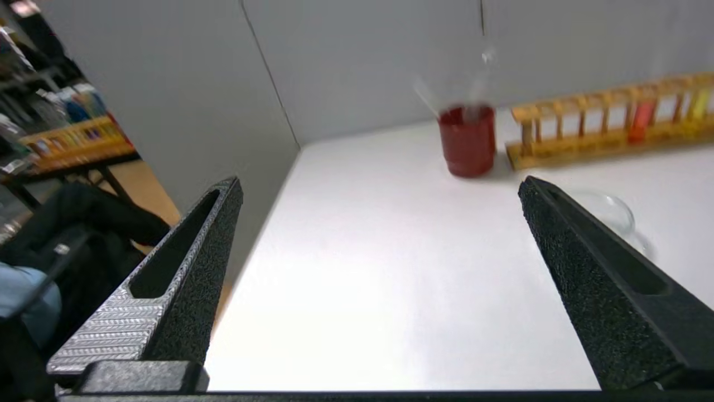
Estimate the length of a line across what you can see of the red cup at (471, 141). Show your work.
Real size ≈ 7.2 cm
Edges: (441, 142), (494, 141)
Size in the image = √((494 − 441)² + (142 − 141)²) = 53 px
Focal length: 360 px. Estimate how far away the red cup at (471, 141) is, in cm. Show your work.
Distance = focal length × real size ÷ size in the image = 360 × 7.2 ÷ 53 = 48.9 cm
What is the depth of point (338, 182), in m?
0.63
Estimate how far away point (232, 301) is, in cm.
46.6
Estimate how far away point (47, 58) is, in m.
2.72
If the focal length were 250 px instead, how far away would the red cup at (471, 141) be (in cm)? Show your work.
Distance = focal length × real size ÷ size in the image = 250 × 7.2 ÷ 53 = 34.0 cm
